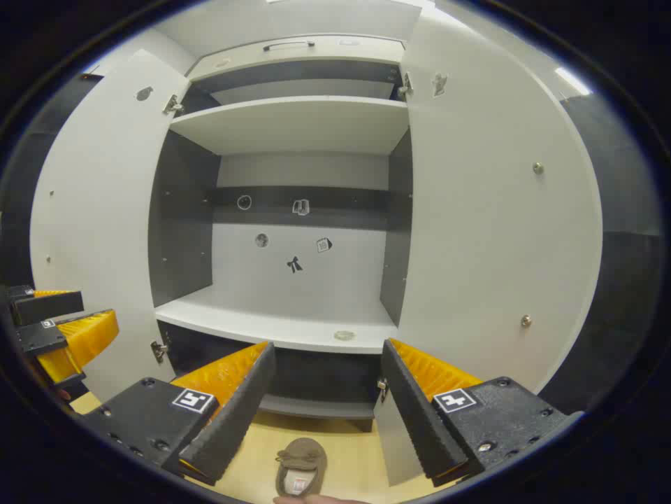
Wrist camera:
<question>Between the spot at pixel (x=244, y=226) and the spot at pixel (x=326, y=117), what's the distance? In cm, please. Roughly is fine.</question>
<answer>Approximately 39cm.</answer>
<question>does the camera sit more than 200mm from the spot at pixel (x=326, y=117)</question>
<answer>Yes</answer>
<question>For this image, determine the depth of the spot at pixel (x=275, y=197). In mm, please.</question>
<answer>The spot at pixel (x=275, y=197) sits about 578mm away.</answer>
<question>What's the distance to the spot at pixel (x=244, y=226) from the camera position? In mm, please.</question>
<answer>It's about 583mm away.</answer>
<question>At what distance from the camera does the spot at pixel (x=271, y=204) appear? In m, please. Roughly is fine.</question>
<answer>Roughly 0.58m from the viewpoint.</answer>
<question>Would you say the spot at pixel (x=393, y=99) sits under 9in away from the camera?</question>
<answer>No</answer>
